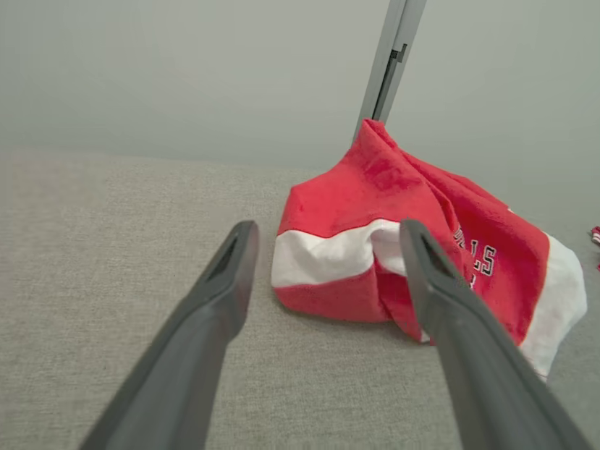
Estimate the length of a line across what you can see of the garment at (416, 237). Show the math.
Real size ≈ 21.9 cm
Edge pixels: (286, 202), (583, 282)
Apparent size = √((583 - 286)² + (282 - 202)²) = 308 px
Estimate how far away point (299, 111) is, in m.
0.693
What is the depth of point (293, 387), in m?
0.207
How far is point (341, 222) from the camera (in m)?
0.238
